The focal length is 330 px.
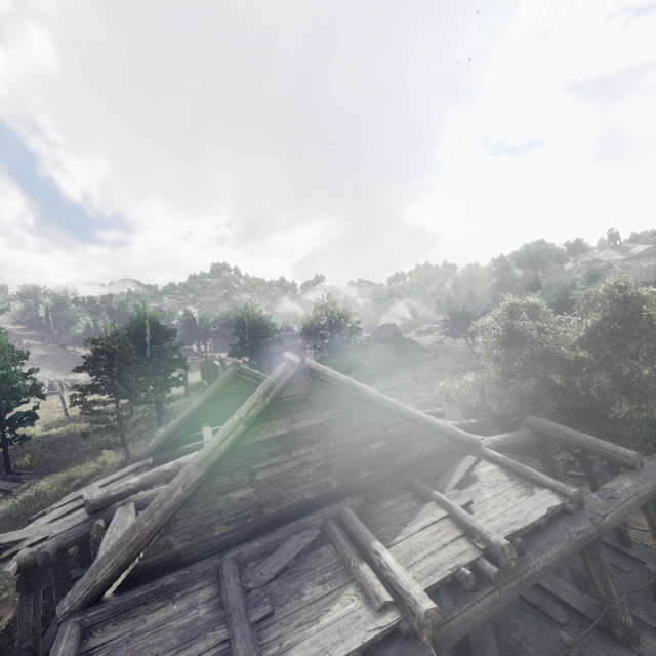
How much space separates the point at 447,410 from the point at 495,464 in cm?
2149

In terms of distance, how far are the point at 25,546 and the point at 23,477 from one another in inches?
748

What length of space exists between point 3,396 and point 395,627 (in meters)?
28.6

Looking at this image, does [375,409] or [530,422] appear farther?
[530,422]

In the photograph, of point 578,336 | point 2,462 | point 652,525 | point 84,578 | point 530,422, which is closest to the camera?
point 84,578

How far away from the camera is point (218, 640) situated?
443cm

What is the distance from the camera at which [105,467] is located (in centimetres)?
2245

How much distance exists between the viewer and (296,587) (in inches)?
200

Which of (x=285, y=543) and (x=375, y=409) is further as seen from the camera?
(x=375, y=409)

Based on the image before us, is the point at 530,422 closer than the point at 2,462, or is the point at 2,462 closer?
the point at 530,422

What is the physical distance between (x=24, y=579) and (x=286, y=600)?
307 inches

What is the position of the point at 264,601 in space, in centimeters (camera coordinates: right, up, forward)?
(-93, -403, 484)

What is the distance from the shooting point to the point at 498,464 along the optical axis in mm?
7758

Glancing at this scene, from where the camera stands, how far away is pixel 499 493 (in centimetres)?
678

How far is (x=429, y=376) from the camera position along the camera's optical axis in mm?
48344

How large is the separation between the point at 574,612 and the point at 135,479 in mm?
11285

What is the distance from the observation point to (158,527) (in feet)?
17.9

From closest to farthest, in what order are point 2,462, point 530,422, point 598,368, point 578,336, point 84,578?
point 84,578, point 530,422, point 598,368, point 578,336, point 2,462

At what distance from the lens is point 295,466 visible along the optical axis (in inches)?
257

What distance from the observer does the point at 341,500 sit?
665 cm

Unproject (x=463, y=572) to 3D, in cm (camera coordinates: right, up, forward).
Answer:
(213, -383, 514)

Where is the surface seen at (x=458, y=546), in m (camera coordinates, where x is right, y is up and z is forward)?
(2.23, -3.73, 5.59)

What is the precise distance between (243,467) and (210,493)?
2.24ft
